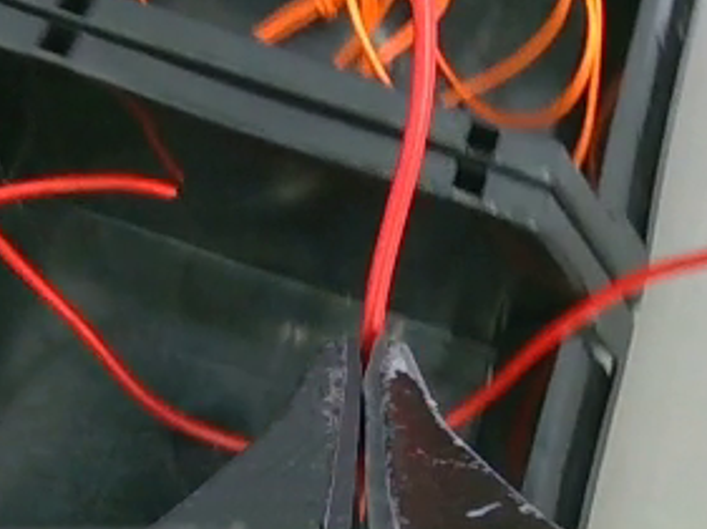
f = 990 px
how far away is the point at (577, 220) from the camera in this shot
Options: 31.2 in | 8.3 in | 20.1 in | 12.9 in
8.3 in

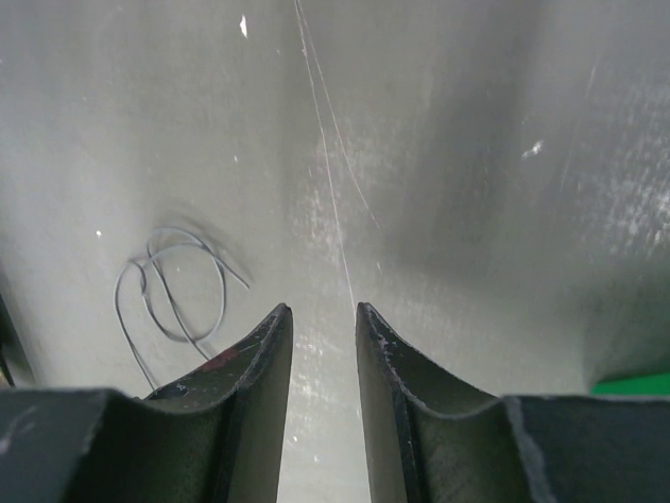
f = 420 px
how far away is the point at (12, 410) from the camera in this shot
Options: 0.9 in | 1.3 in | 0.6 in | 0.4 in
1.3 in

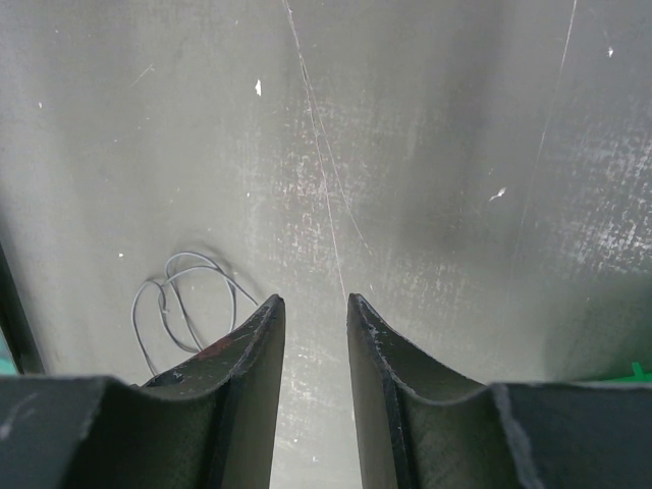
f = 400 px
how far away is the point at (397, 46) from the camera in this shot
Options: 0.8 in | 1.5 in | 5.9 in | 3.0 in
5.9 in

